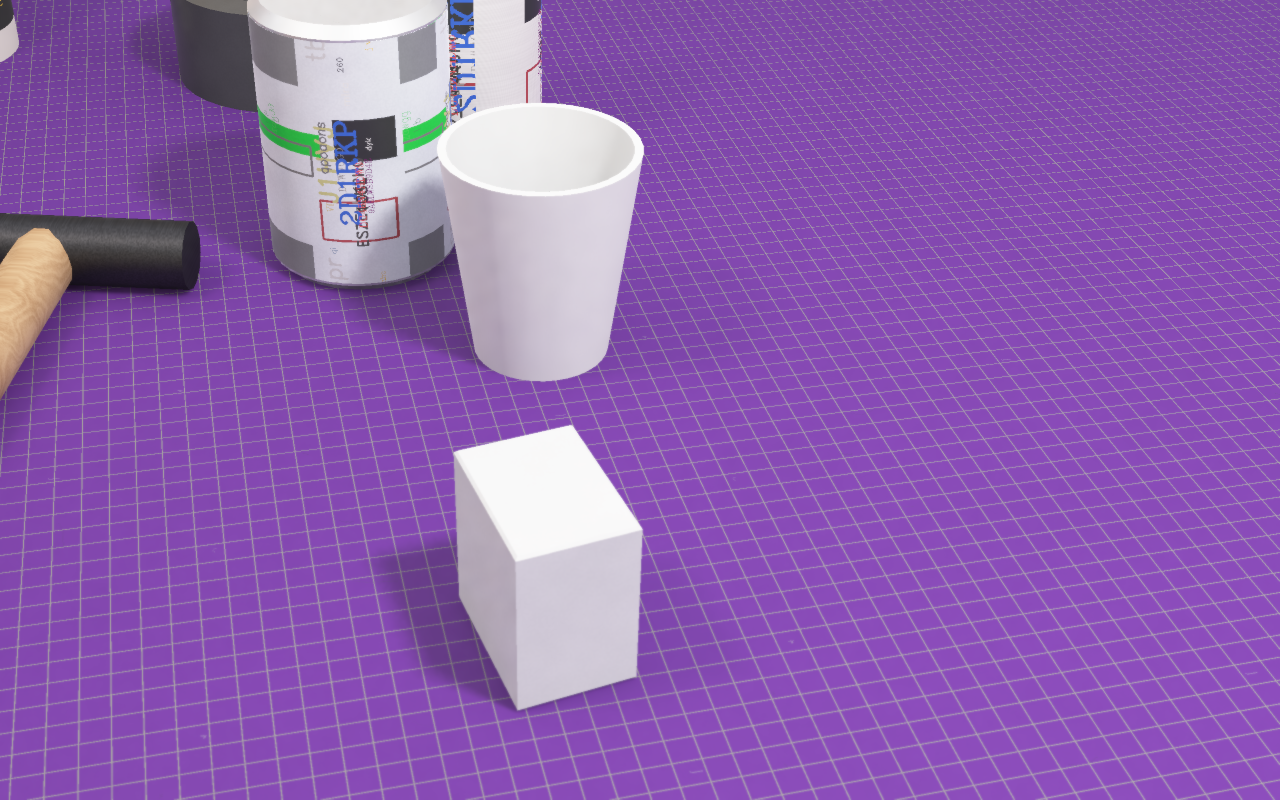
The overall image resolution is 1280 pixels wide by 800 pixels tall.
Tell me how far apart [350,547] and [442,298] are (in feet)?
0.501

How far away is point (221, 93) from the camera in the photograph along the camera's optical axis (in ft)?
2.598

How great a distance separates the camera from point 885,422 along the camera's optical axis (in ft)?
1.974

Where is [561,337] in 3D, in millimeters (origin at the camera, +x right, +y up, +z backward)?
(-28, 22, -604)

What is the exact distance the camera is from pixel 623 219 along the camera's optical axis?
23.17 inches

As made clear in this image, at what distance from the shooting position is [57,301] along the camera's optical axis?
2.080 feet

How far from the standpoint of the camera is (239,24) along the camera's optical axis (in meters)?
0.768

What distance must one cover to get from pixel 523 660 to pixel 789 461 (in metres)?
0.149

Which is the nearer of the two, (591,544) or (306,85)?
(591,544)

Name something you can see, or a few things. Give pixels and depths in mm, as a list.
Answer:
- block (547, 565): 453 mm
- can (354, 136): 622 mm

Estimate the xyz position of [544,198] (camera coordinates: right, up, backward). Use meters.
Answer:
(-0.032, 0.067, -0.561)

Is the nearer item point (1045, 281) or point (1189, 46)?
point (1045, 281)

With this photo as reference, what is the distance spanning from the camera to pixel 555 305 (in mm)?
593

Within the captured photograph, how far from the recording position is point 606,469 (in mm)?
574

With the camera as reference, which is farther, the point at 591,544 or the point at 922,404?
the point at 922,404

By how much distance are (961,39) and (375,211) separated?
1.266 feet

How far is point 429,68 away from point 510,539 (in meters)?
0.240

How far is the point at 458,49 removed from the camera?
27.82 inches
